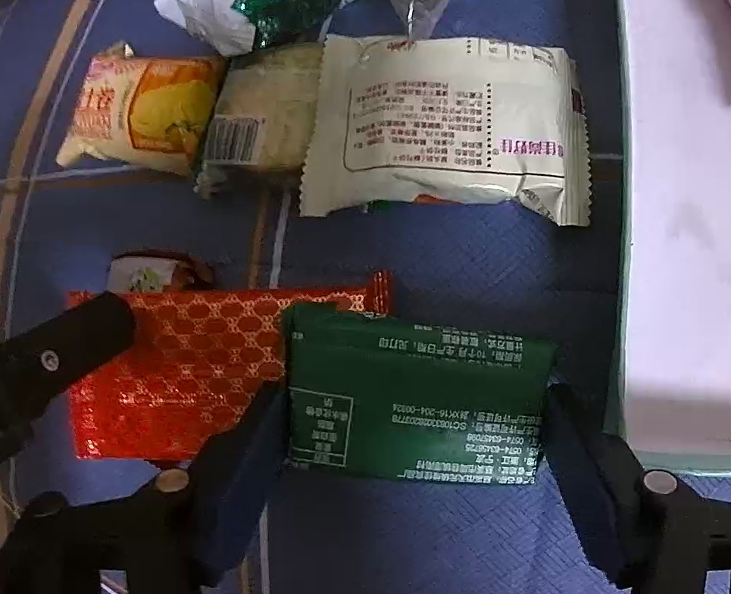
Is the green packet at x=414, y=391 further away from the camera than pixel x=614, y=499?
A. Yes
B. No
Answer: A
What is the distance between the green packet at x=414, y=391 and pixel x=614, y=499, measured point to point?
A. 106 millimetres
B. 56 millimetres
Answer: B
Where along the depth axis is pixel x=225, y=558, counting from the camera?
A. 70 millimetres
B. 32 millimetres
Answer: A
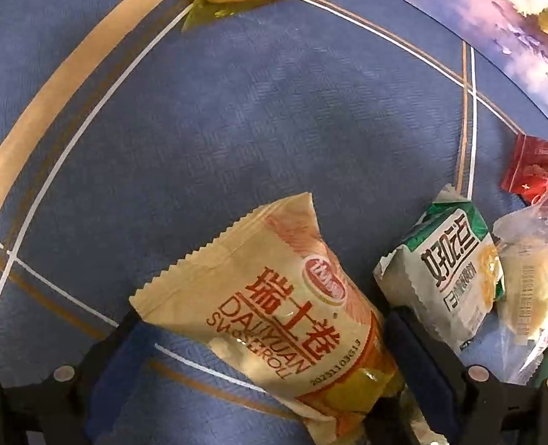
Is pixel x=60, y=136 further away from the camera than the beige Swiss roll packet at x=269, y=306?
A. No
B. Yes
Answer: B
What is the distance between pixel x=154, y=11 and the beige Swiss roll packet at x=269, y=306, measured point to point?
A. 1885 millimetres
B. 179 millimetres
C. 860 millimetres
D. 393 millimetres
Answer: B
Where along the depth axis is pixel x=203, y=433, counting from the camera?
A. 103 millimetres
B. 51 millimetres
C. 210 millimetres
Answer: A
